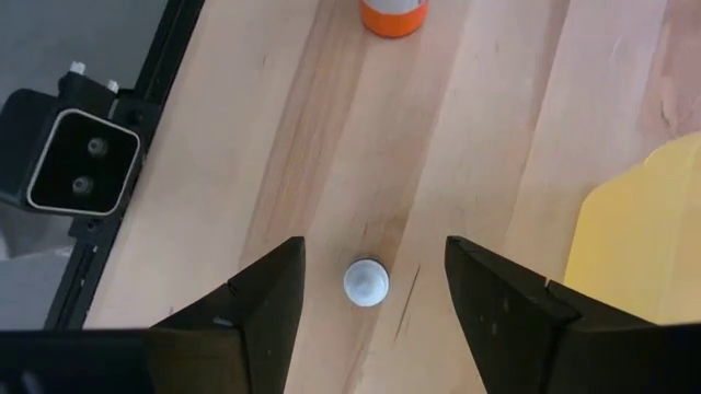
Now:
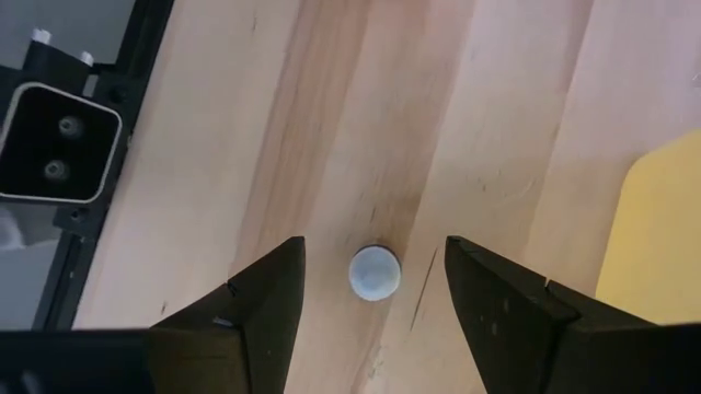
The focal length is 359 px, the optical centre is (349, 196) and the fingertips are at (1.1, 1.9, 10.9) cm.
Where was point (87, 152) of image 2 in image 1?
[108, 169]
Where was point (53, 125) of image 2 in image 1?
[83, 145]
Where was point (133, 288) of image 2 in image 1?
[141, 295]
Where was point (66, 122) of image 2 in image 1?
[93, 142]
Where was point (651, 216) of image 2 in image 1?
[601, 239]
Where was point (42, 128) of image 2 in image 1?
[73, 148]
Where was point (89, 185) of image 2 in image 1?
[108, 199]
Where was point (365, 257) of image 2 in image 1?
[358, 268]
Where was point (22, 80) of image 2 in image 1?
[63, 107]
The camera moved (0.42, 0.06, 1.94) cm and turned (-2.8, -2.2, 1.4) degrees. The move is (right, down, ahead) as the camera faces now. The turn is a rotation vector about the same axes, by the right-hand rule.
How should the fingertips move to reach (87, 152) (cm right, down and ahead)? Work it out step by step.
Same point in image 1: (108, 169)
Lens distortion: small
Corrected for the turn = (108, 169) rotated by (2.8, 2.2, -1.4) degrees = (126, 158)
Shift in x = 126 - 87 = 39 px
Pixels from centre = 126 - 349 = -223 px
Depth = (focal length * move right - pixels from centre * move ahead) / shift = (359 * 0.42 - (-223) * 1.94) / 39 = (150.78 - (-432.62)) / 39 = 583.4 / 39 = 15.0 cm
Right of the camera ≈ -11.1 cm
Down from the camera ≈ -1.9 cm
Offset = (right, down, depth) - fingertips = (-11.1, -1.9, 15.0) - (1.1, 1.9, 10.9) = (-12.2, -3.8, 4.1) cm
Would the fingertips close on that exact spot? no
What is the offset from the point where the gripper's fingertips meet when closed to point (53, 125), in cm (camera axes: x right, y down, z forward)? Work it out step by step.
Same point in image 1: (83, 145)
Lens distortion: small
Corrected for the turn = (83, 145) rotated by (2.8, 2.2, -1.4) degrees = (101, 135)
Shift in x = 101 - 53 = 48 px
Pixels from centre = 101 - 349 = -248 px
Depth = (focal length * move right - pixels from centre * move ahead) / shift = (359 * 0.42 - (-248) * 1.94) / 48 = (150.78 - (-481.12)) / 48 = 631.9 / 48 = 13.2 cm
Right of the camera ≈ -11.1 cm
Down from the camera ≈ -2.7 cm
Offset = (right, down, depth) - fingertips = (-11.1, -2.7, 13.2) - (1.1, 1.9, 10.9) = (-12.2, -4.6, 2.3) cm
Would the fingertips close on that exact spot? no
